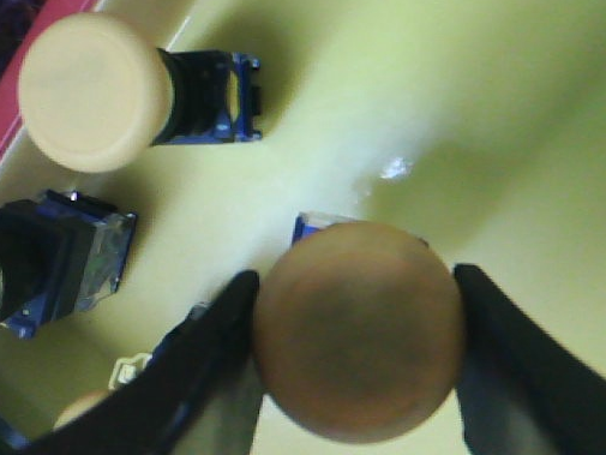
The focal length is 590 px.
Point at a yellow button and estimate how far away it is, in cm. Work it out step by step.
Pixel: (95, 83)
Edge pixels: (38, 38), (146, 147)
Size in pixels = √((146 - 38)² + (147 - 38)²) = 153 px
Real size ≈ 3.8 cm
Depth = focal length · real size / size in pixels = 590 · 3.8 / 153 = 14.7 cm
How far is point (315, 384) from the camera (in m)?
0.10
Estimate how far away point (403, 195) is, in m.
0.21
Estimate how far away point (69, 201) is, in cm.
21.4
